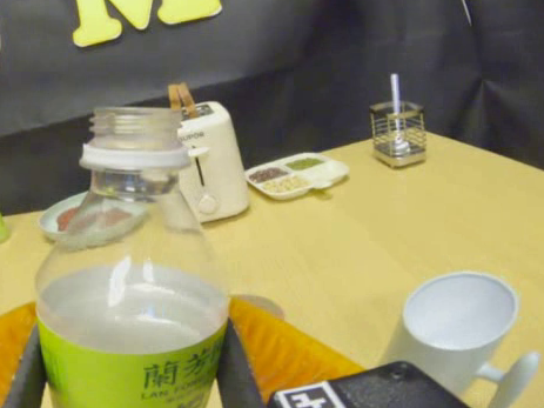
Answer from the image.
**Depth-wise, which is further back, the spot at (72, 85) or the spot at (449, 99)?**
the spot at (449, 99)

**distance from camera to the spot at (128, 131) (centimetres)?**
9.8 cm

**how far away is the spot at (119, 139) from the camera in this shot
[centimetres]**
9.8 cm

